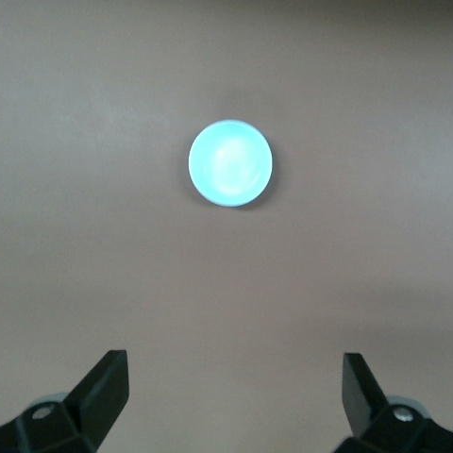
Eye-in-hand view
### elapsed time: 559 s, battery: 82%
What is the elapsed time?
The elapsed time is 559 s.

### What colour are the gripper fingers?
The gripper fingers are black.

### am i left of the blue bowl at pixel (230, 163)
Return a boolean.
False

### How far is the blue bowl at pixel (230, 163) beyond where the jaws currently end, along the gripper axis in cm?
40.1

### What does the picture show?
A round, bowl-like object sits on a plain surface, with two gripper fingers visible at the bottom corners.

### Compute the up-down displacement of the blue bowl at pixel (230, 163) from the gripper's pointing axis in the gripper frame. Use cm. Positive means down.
-11.1

